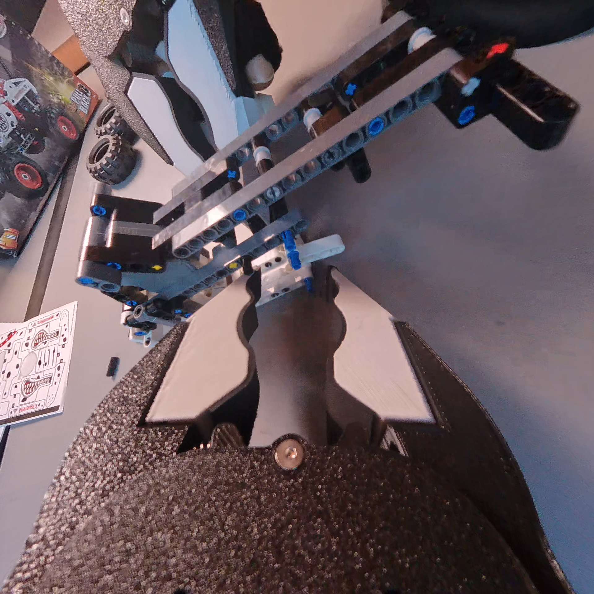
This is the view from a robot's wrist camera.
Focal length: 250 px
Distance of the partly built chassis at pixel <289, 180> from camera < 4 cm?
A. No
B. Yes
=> A. No
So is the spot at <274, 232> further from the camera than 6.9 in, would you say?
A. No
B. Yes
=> A. No
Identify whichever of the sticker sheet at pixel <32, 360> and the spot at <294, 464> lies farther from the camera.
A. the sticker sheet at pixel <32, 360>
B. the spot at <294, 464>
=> A. the sticker sheet at pixel <32, 360>
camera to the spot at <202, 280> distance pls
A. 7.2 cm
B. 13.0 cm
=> B. 13.0 cm
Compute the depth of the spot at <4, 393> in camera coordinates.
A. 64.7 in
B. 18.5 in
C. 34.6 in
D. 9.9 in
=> D. 9.9 in
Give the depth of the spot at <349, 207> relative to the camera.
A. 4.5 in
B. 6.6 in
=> B. 6.6 in
